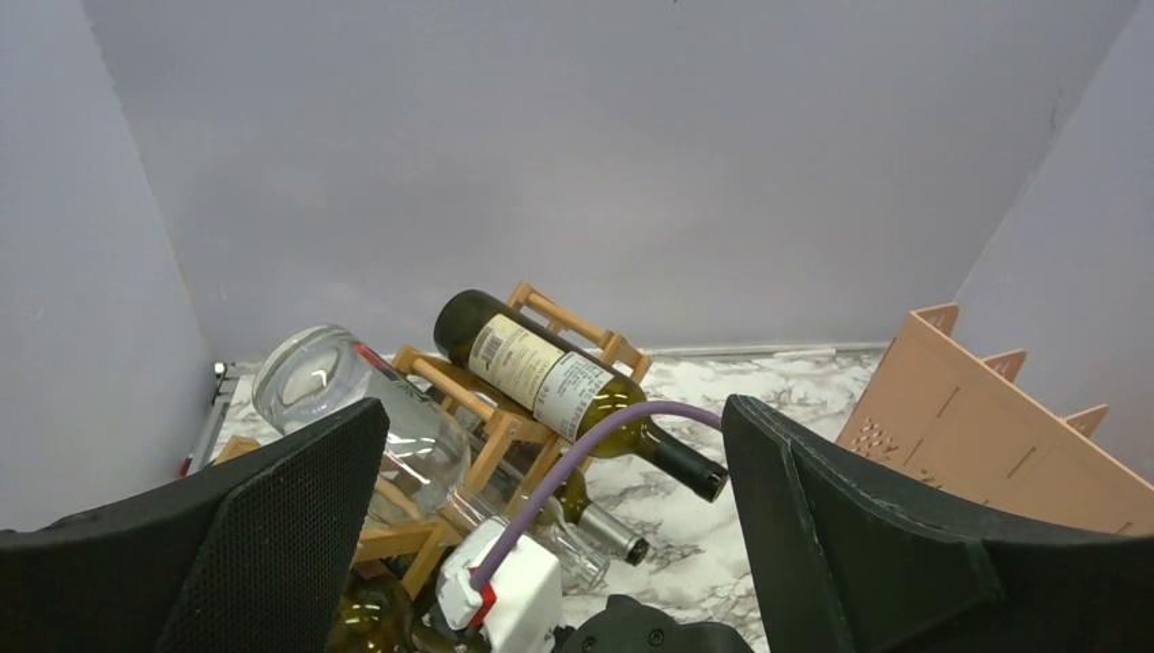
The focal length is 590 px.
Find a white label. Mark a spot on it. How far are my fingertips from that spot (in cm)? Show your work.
Where the fingertips would meet: at (553, 408), depth ≈ 14.9 cm
White label: at (579, 377), depth ≈ 48.5 cm
Forward = object depth − fingertip depth = 48.5 − 14.9 = 33.6 cm
Right of the fingertips ≈ 0.5 cm
Down from the fingertips ≈ 1.7 cm
Straight-line distance = √(forward² + right² + down²) = √(33.6² + 0.5² + 1.7²) = 33.6 cm
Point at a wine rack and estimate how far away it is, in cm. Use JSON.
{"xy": [418, 538], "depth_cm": 44.4}
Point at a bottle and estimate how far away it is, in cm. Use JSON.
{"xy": [490, 340], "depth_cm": 52.0}
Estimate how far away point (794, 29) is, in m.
0.687
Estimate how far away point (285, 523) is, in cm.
9.6
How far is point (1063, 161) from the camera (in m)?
0.851
